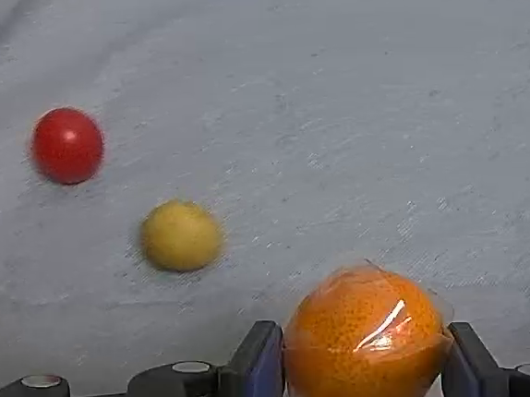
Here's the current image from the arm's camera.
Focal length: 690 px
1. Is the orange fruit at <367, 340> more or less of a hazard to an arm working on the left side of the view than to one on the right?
less
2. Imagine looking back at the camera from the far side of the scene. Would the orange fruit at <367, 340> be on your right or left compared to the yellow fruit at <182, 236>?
left
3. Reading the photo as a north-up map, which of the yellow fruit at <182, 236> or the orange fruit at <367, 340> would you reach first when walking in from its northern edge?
the yellow fruit
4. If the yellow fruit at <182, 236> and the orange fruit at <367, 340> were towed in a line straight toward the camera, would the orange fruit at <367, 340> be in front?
yes
